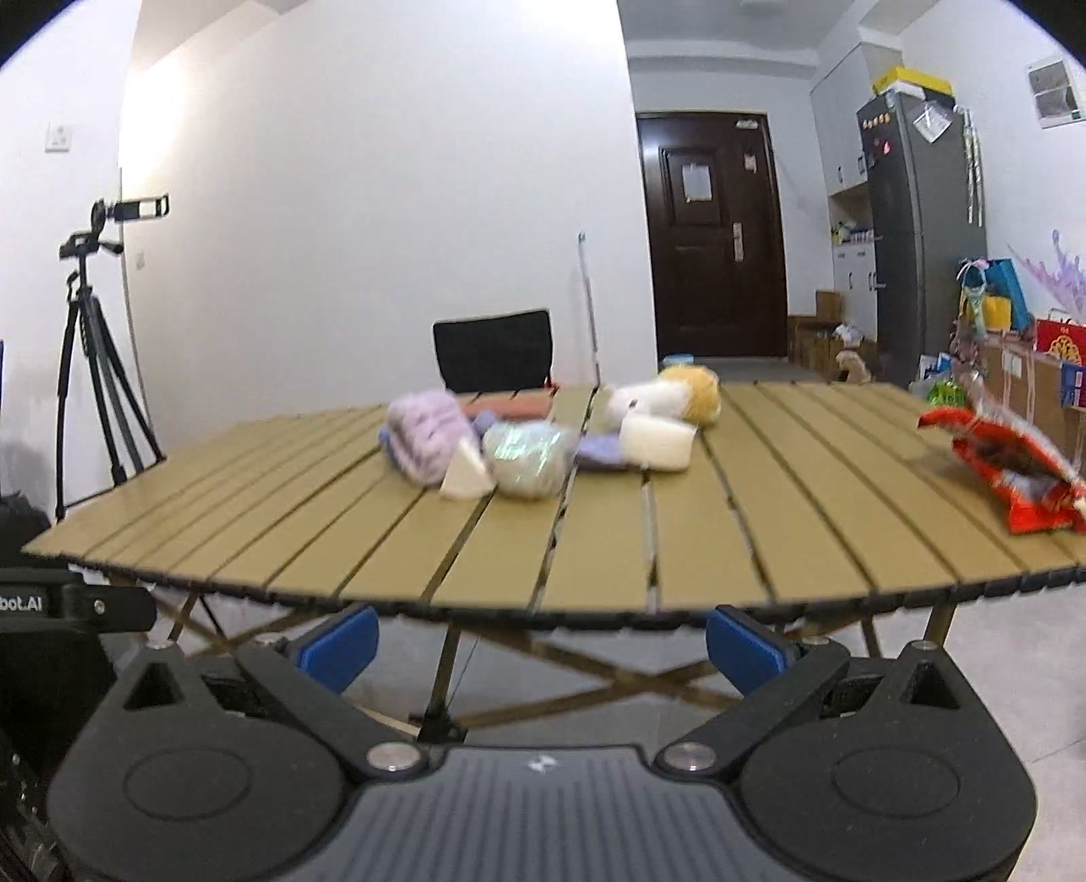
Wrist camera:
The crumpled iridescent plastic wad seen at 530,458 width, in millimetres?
65 mm

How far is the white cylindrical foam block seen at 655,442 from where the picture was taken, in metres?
Approximately 0.382 m.

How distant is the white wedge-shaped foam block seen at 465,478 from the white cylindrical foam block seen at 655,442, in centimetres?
Around 14.7 cm.

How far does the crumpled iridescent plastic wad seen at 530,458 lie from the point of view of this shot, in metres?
It's 0.351 m away.

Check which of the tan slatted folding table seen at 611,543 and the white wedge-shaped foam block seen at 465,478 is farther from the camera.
The white wedge-shaped foam block is further.

